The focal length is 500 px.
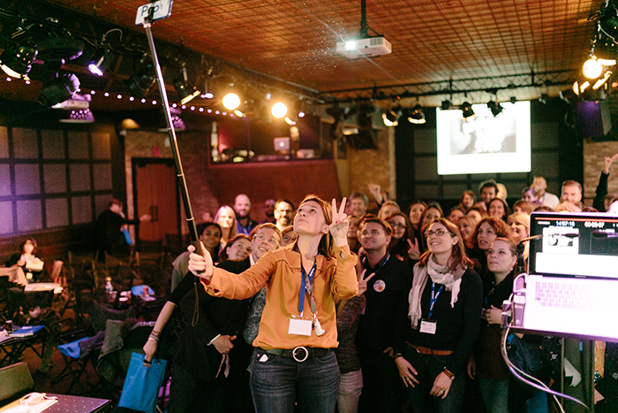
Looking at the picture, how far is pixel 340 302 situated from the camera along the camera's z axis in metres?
2.92

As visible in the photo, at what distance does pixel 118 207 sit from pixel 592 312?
8.76m

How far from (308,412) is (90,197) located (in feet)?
27.7

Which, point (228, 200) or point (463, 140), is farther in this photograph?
point (228, 200)

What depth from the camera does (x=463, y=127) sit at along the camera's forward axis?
950cm

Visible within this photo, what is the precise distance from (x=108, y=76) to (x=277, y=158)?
655 cm

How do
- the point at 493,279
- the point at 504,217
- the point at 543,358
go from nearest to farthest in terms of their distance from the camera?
the point at 543,358 < the point at 493,279 < the point at 504,217

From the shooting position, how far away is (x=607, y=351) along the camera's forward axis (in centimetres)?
242

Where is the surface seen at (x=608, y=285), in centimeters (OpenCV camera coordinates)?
(114, 30, 189)

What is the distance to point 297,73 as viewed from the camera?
7594mm

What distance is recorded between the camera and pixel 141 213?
10.9 metres

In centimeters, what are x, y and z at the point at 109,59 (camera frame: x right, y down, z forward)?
(-187, -137, 465)

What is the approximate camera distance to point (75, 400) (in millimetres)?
2398

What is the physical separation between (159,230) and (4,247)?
400cm

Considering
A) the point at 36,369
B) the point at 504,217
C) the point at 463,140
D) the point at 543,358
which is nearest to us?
the point at 543,358

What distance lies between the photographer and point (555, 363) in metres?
2.55

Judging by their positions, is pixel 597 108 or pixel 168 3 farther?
pixel 597 108

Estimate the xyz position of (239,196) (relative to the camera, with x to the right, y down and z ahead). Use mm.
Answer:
(-868, -122, 6234)

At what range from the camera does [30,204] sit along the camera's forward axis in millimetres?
8219

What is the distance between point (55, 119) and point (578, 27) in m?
8.00

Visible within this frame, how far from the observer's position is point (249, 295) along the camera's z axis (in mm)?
2098

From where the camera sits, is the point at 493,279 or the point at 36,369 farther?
the point at 36,369

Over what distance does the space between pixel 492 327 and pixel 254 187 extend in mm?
9489
